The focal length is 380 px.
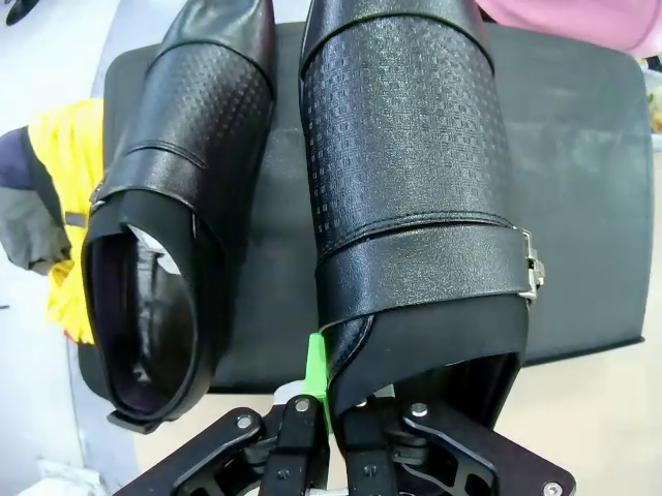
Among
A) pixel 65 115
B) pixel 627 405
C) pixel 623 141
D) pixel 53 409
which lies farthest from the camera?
pixel 53 409

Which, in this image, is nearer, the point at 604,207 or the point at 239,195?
the point at 239,195

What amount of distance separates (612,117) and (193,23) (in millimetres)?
304

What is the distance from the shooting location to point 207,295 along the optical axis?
0.16 meters

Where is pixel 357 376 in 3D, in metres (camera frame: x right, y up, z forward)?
(0.007, -0.034, 0.099)

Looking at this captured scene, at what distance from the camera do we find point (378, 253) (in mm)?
100

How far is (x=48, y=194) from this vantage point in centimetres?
54.8

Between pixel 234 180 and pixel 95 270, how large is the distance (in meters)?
0.09

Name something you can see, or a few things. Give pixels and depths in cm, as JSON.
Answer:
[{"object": "shoe", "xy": [408, 176], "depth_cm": 10.2}, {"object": "stand", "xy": [579, 207], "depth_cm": 23.4}]

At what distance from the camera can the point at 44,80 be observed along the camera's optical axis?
1.35 m

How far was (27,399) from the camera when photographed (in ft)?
3.92

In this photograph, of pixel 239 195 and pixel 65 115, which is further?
pixel 65 115

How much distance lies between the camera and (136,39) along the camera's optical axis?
1348 millimetres

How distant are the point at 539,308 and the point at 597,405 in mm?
183

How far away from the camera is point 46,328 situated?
1.22 metres

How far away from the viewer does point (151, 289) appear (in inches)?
8.12

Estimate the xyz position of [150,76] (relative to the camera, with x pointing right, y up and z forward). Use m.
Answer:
(-0.101, 0.098, 0.176)

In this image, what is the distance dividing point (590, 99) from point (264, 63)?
23.6 centimetres
